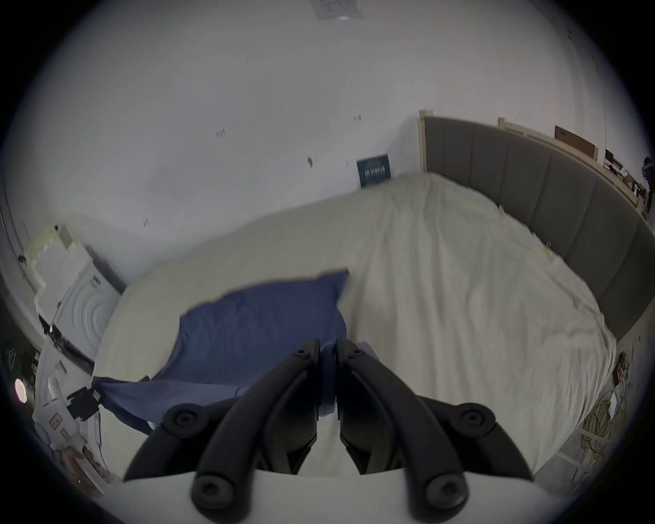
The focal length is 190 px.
**How far away from the viewer does the point at (413,164) sit, in inches? Format: JSON**
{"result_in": 36.2}

**The point at (311,95) vs the point at (438,224): is the first one nearer the camera? Format: JSON**
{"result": false}

**Which is further into the scene, the point at (436,282) or the point at (404,419)? Format: JSON**
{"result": "point at (436,282)"}

**Quick one: depth of the point at (188,185), in inches? Format: JSON**
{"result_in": 29.0}

**Give the depth of the point at (420,214) relative to the camera. (Unit: inches) Format: JSON**
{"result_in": 22.3}

